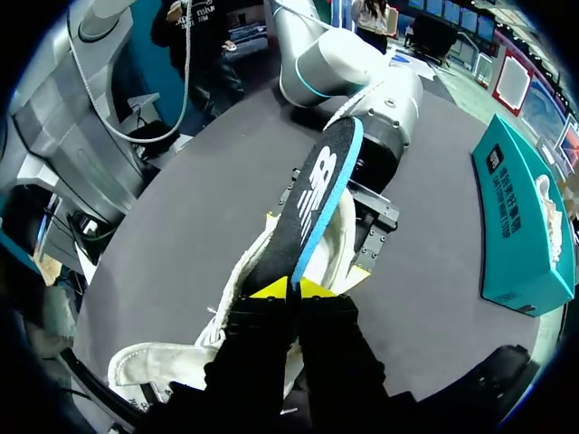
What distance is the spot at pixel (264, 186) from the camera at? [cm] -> 28.6 centimetres
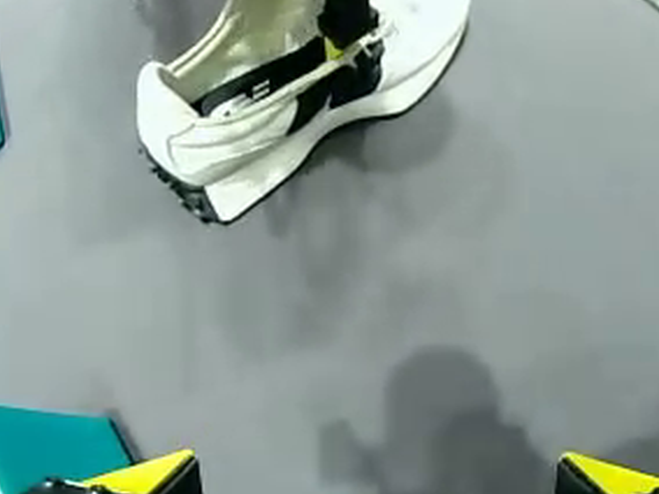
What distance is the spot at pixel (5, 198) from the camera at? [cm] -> 40.4 centimetres
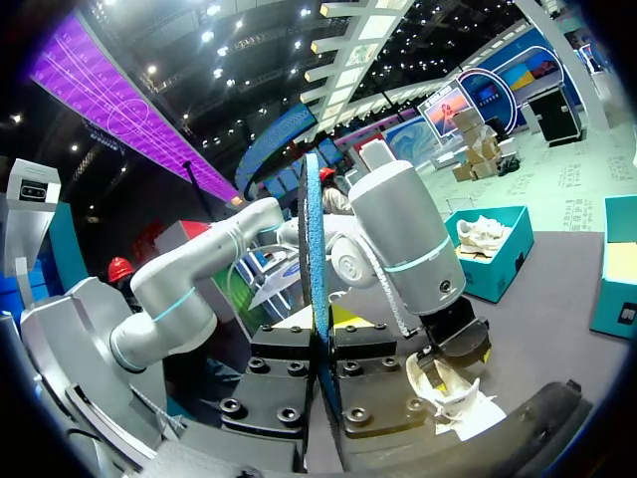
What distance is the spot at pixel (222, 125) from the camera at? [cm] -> 668.8 centimetres
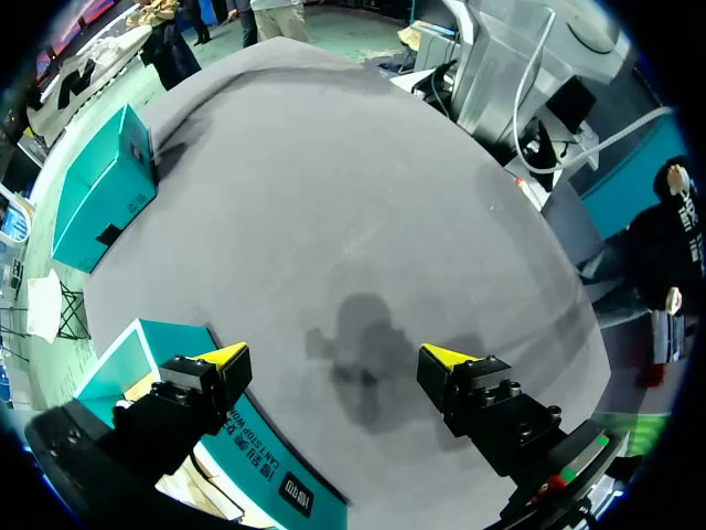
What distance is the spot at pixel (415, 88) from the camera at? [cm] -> 74.0 centimetres
